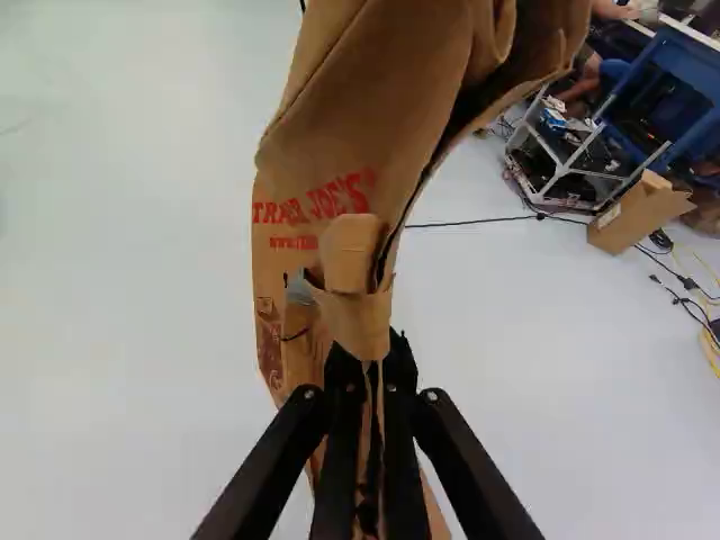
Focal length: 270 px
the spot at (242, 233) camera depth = 1.155m
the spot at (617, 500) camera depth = 0.876m
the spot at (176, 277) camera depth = 0.986m
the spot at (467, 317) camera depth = 1.164m
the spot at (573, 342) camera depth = 1.212m
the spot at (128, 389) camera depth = 0.768m
